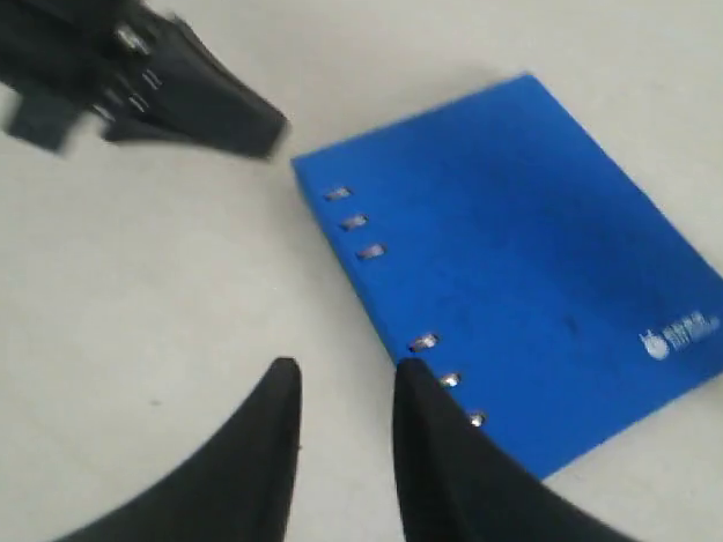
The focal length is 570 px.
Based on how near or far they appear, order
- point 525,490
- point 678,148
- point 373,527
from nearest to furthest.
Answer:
point 525,490 → point 373,527 → point 678,148

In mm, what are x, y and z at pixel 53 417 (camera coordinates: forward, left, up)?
(262, 139, -66)

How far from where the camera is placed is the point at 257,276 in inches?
11.21

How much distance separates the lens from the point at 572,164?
28.4 cm

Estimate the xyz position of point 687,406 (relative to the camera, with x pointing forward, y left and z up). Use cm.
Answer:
(24.6, -13.7, -5.7)

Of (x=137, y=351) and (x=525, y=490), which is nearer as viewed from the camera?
(x=525, y=490)

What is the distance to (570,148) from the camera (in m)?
0.289

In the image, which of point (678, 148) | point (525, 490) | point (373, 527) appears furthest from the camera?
point (678, 148)

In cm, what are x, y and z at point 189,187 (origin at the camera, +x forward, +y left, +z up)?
(31.0, 9.4, 4.6)

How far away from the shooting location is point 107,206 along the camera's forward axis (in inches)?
12.19

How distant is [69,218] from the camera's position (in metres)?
0.308

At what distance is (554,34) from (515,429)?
24.7cm

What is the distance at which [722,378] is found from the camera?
24.9 cm

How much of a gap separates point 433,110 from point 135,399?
0.673 feet

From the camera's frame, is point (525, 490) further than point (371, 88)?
No

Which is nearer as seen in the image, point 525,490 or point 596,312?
point 525,490

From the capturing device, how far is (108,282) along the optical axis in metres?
0.289

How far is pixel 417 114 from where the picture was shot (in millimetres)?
301

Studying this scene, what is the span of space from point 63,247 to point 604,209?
27.3 cm

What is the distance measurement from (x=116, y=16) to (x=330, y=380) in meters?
0.166

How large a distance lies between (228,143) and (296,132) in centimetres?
11.6

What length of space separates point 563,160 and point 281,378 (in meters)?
0.227

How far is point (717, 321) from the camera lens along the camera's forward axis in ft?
0.803
